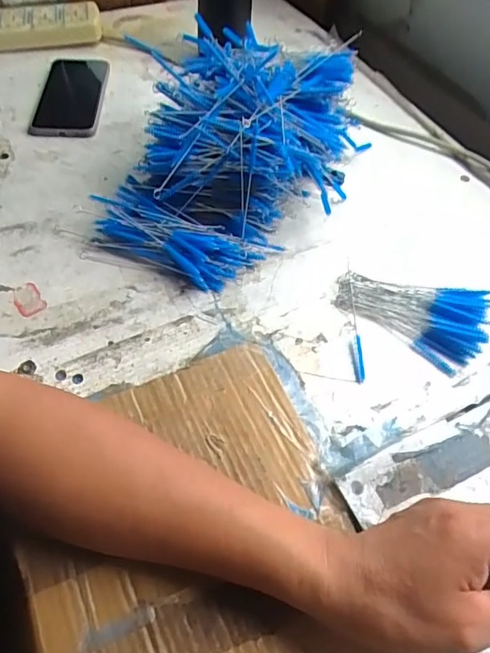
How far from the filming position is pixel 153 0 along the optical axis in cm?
90.1

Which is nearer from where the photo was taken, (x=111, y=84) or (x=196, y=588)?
(x=196, y=588)

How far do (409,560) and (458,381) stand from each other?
207 mm

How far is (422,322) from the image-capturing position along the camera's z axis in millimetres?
454

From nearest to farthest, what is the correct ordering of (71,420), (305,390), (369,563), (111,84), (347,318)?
(369,563) → (71,420) → (305,390) → (347,318) → (111,84)

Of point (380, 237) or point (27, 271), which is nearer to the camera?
point (27, 271)

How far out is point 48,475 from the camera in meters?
0.300

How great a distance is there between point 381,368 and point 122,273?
0.256 metres

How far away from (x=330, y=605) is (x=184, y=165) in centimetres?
37.5

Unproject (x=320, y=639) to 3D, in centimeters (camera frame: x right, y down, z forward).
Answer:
(4.6, 19.2, 31.1)

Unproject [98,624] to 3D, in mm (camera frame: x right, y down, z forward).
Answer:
(-90, 184, 311)

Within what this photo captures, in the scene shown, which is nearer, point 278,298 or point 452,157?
point 278,298

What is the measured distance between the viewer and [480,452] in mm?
387

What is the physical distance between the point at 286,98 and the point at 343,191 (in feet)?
0.455

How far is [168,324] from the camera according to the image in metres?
0.444

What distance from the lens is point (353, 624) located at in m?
0.276

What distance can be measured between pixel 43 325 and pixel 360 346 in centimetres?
28.3

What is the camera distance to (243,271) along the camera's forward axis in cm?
47.8

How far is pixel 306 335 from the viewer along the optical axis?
447 mm

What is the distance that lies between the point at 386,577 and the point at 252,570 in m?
0.075

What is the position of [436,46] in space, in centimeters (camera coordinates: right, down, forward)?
(33.6, -49.1, 85.7)

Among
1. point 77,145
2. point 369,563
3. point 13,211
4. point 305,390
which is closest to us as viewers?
point 369,563

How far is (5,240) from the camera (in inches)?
19.17
